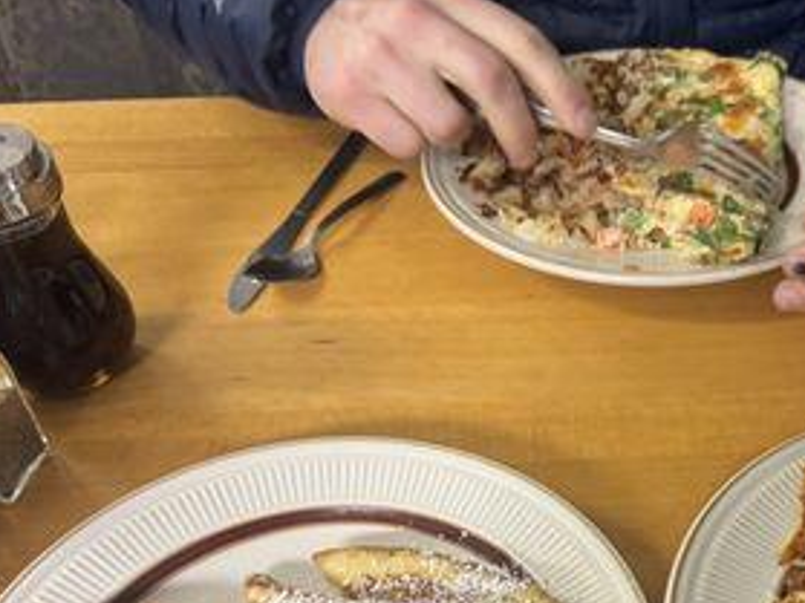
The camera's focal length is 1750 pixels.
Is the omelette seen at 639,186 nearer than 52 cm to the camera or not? No
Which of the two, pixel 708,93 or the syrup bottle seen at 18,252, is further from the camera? Pixel 708,93 is further away.
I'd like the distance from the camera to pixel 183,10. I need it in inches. It's about 36.5 in away.
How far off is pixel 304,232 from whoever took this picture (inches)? About 34.6 in from the camera.
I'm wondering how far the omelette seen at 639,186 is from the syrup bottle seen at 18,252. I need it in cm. I get 29.6 cm.
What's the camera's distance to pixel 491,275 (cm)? Pixel 491,275 sits about 86.3 cm away.
